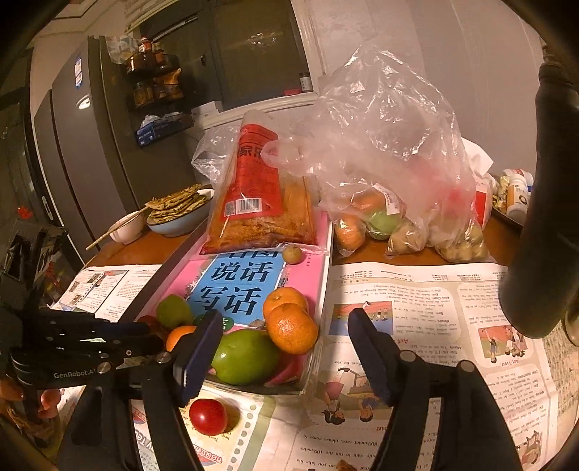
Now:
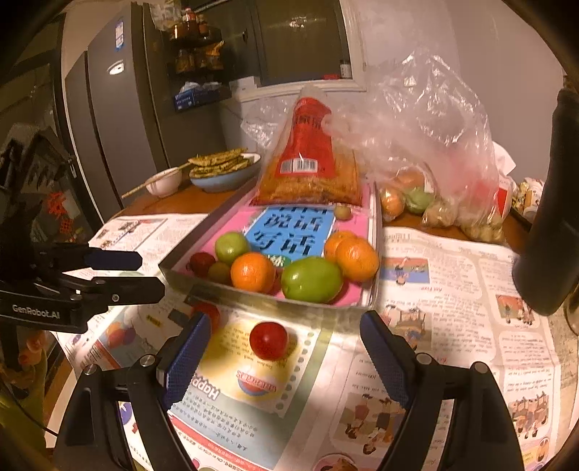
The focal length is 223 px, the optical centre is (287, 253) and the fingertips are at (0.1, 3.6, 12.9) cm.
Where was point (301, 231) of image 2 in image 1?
[247, 283]
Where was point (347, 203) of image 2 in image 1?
[298, 243]
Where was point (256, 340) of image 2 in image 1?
[194, 418]
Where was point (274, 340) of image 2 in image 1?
[210, 419]
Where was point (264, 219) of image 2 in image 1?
[213, 269]
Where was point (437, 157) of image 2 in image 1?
[397, 173]
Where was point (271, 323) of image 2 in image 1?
[207, 401]
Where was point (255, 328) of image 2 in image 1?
[192, 406]
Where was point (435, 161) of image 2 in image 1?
[395, 178]
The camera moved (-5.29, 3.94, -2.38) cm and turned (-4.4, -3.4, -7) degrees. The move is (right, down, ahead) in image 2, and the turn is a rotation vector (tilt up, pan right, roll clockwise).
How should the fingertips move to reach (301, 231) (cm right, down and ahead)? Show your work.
In image 1: (247, 283)
Lens distortion: small
With the camera's turn undone = (247, 283) rotated by (4.4, 3.4, 7) degrees = (258, 261)
Parallax in x = 258 - 301 = -43 px
Pixels from centre = 258 - 287 = -29 px
Depth = (focal length × move right - pixels from centre × move ahead) / parallax = (223 × (-5.29) - (-29) × (-2.38)) / (-43) = (-1179.67 - 69.02) / (-43) = -1248.69 / (-43) = 29.0 cm
Right of the camera = (x - centre x) × depth / focal length = (301 - 287) × 29.0 / 223 = 1.8 cm
Down from the camera = (y - centre y) × depth / focal length = (231 - 253) × 29.0 / 223 = -2.9 cm
From the fingertips = (right, down, depth) - fingertips = (1.8, -2.9, 29.0) - (0.1, 3.6, 12.9) = (1.7, -6.5, 16.1) cm
Is that point where the fingertips would close? no
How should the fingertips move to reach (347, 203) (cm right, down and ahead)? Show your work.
In image 1: (298, 243)
Lens distortion: too large to triangulate
Estimated depth ≈ 31.6 cm
Right of the camera ≈ 9.0 cm
Down from the camera ≈ -7.4 cm
From the fingertips = (right, down, depth) - fingertips = (9.0, -7.4, 31.6) - (0.1, 3.6, 12.9) = (8.9, -11.0, 18.7) cm
Is that point where the fingertips would close? no
